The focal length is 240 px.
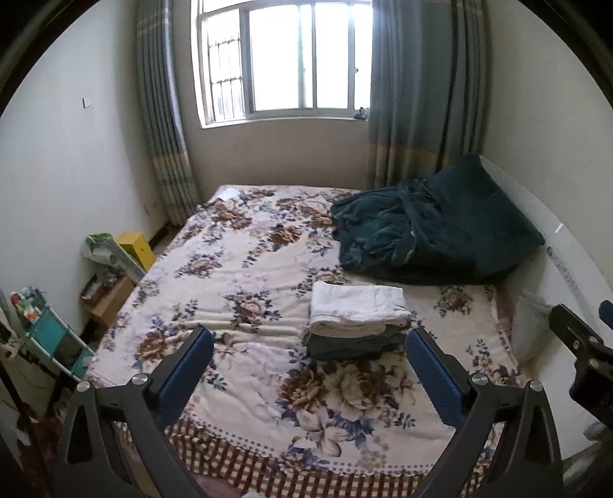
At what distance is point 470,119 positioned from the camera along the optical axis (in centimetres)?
102.8

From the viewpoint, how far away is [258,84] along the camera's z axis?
1.673m

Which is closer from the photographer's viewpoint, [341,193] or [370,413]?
[370,413]

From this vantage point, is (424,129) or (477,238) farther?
(424,129)

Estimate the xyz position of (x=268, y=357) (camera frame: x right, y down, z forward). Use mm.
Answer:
(-128, 300, 688)

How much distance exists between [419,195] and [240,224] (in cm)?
97.8

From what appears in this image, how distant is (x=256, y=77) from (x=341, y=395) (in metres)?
2.431

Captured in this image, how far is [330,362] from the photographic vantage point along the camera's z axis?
2.218 ft

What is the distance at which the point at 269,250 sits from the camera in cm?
106.7

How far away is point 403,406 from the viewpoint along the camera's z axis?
553 mm

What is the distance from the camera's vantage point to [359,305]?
2.164ft

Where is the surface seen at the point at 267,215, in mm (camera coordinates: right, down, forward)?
(-235, -271, 1296)

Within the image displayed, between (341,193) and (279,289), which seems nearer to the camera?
(279,289)

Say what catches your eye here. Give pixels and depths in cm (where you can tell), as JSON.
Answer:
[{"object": "bed", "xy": [245, 276], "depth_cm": 94.6}, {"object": "yellow box", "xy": [136, 245]}]

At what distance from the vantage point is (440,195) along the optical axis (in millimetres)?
1046

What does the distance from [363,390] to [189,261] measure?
3.069 ft

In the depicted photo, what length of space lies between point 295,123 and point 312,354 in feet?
5.679

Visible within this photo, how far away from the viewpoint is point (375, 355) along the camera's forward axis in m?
0.691
